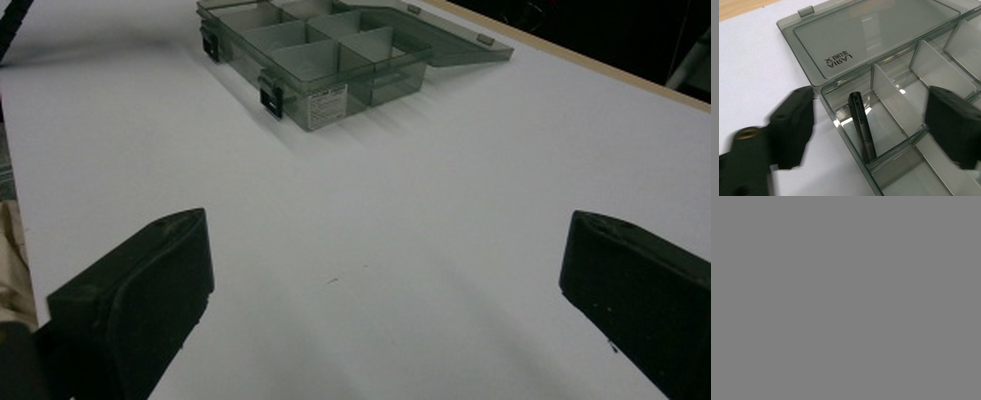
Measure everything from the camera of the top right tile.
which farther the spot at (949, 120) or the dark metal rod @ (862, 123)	the dark metal rod @ (862, 123)
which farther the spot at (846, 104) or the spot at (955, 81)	the spot at (846, 104)
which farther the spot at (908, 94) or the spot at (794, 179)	the spot at (908, 94)
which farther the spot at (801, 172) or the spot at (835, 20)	the spot at (835, 20)
